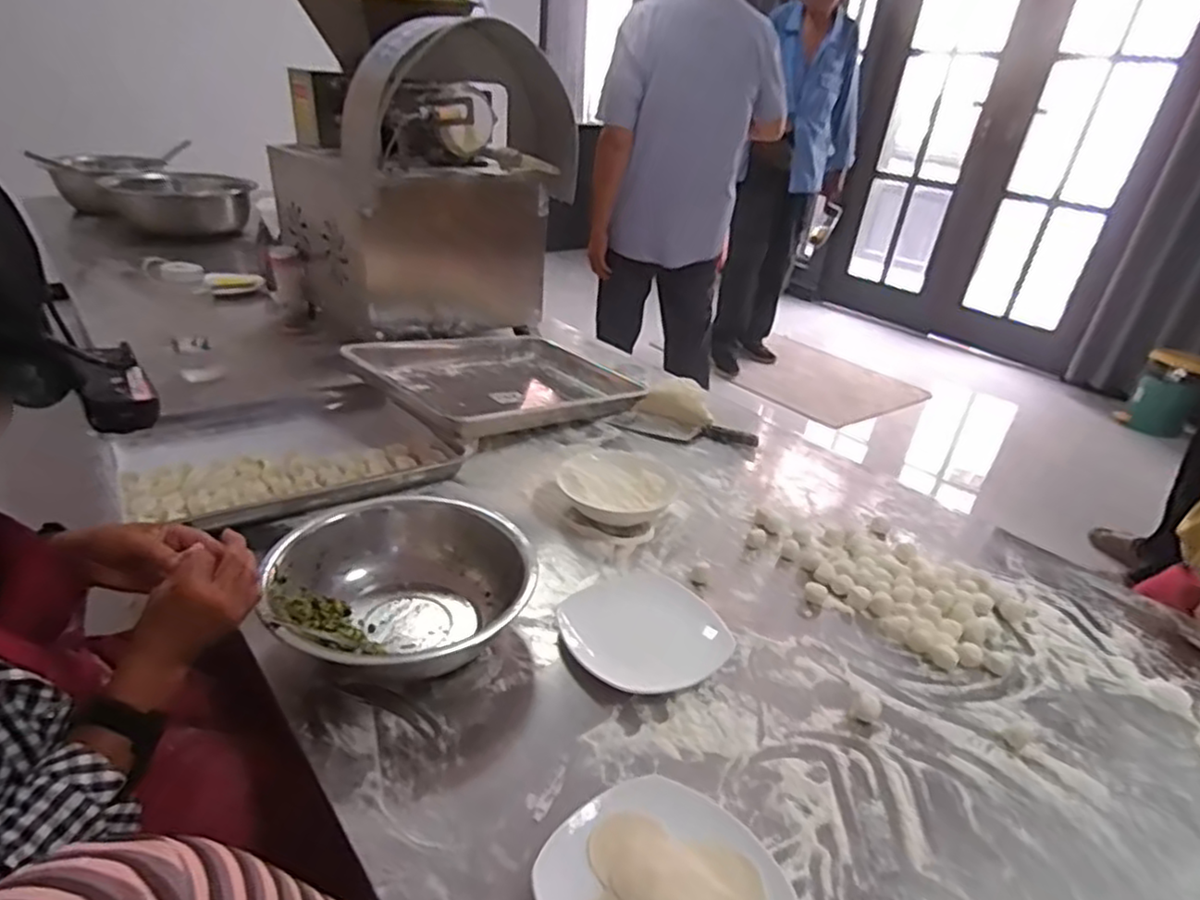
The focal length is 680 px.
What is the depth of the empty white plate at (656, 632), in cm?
78.6
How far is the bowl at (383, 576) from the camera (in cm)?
76.6
